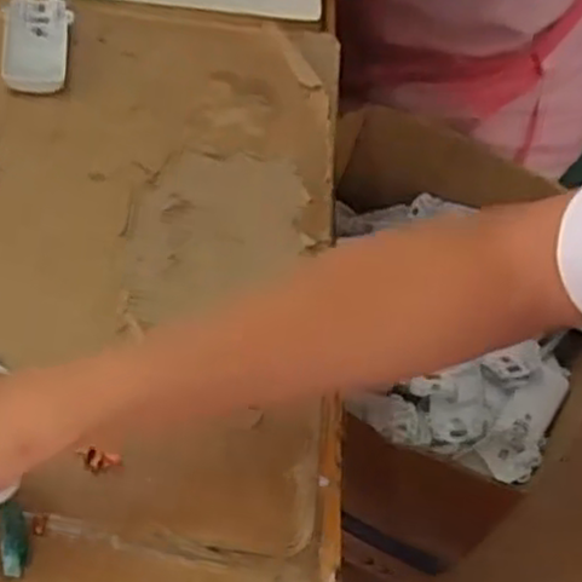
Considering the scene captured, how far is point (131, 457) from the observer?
43.9cm

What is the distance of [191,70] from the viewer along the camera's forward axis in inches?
25.46

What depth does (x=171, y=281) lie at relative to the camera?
1.732 feet

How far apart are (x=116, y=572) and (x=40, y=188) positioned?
0.905ft

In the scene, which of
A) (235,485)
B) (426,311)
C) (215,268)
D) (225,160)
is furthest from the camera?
(225,160)

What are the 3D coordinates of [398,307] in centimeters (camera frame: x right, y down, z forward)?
(4.7, 0.9, 38.5)

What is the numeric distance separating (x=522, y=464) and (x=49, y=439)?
0.49m

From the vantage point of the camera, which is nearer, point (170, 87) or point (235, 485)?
point (235, 485)

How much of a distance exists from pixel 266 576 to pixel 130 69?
0.40 m

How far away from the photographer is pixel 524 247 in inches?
15.09

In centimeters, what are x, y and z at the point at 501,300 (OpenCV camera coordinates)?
(9.3, 0.6, 39.0)

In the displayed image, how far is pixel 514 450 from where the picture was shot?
723mm

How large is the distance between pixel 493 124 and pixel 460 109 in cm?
4.2

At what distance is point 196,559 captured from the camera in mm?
411

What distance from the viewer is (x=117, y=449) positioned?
0.44m

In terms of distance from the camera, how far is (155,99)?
0.62 metres

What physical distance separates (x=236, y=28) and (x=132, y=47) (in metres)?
0.08

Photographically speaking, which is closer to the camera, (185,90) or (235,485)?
(235,485)

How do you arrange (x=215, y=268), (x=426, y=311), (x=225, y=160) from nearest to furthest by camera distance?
1. (x=426, y=311)
2. (x=215, y=268)
3. (x=225, y=160)

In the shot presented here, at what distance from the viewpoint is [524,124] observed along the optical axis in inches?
37.42

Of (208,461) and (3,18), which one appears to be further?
(3,18)

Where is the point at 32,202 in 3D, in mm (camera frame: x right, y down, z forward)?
(-170, -57, 554)

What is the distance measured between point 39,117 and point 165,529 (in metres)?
0.32
